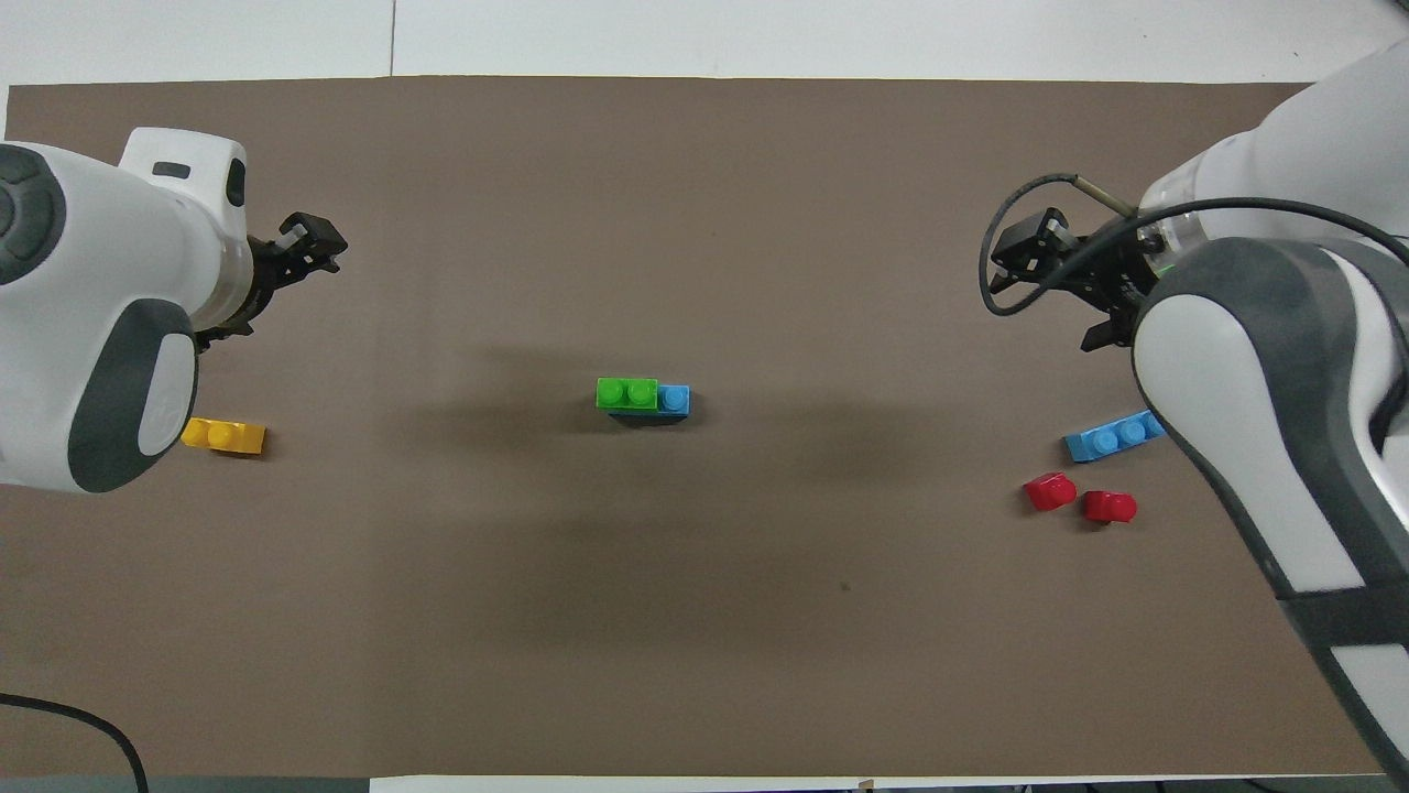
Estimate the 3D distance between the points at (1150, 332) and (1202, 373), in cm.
3.2
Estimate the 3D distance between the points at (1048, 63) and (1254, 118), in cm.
24.6
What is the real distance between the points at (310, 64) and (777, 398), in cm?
69.0
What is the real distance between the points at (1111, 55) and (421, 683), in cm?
108.0
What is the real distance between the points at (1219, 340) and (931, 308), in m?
0.56
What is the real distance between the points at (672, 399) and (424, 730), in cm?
44.7
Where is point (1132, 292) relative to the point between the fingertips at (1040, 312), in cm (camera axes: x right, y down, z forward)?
-0.3, 0.3, -14.1
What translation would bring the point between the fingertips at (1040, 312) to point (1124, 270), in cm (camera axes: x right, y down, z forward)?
-1.1, -1.1, -14.7
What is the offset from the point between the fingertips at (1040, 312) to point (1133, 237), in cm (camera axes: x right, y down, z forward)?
-1.2, -3.0, -15.8
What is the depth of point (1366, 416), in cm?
32.0
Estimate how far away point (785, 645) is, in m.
0.83
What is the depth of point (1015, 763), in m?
0.81
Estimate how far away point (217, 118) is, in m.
0.90
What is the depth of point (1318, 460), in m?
0.30
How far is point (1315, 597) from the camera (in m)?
0.31
